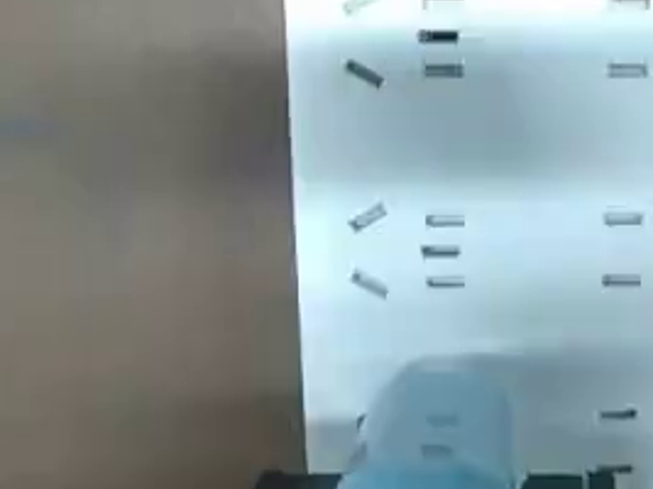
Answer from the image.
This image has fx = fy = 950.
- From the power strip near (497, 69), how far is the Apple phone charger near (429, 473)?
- 3.3 in
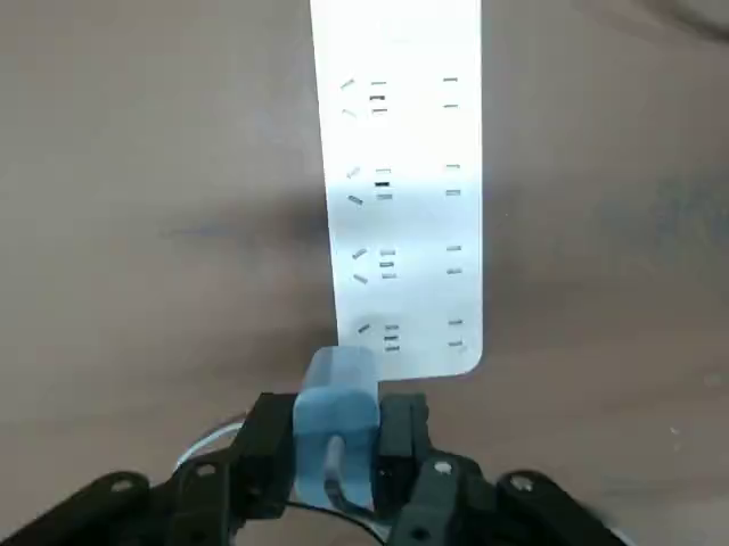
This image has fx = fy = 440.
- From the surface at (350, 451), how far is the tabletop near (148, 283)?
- 6.9 in
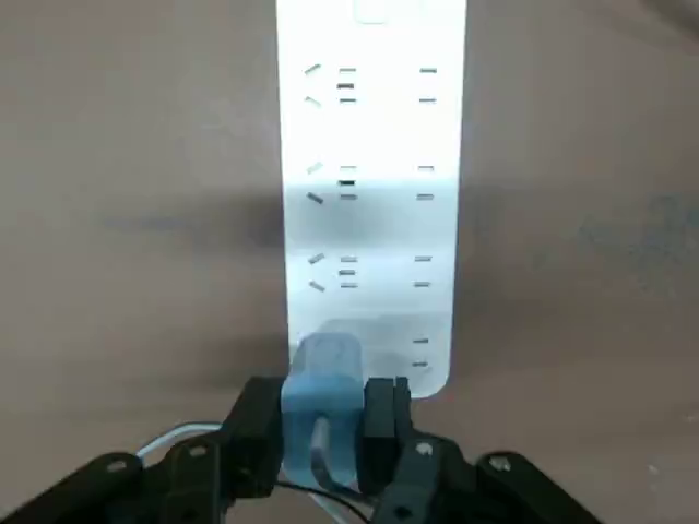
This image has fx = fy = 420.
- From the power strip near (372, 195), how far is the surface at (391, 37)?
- 2.6 in
